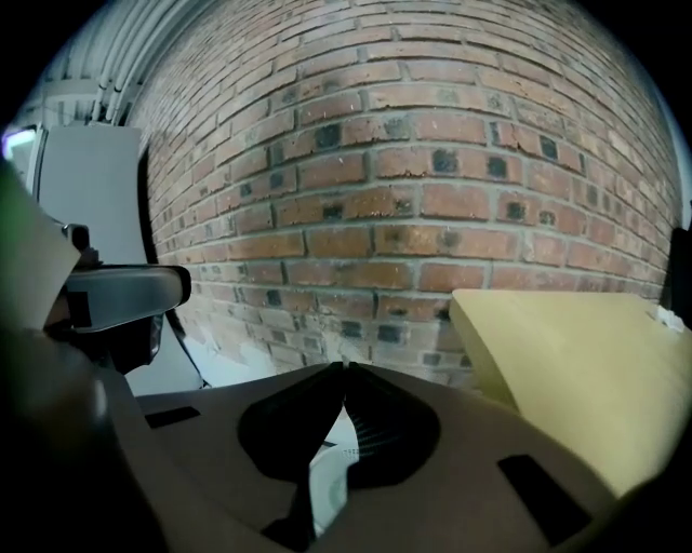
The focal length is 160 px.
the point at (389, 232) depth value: 240 millimeters
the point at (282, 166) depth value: 246 millimeters
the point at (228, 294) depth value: 406 millimeters
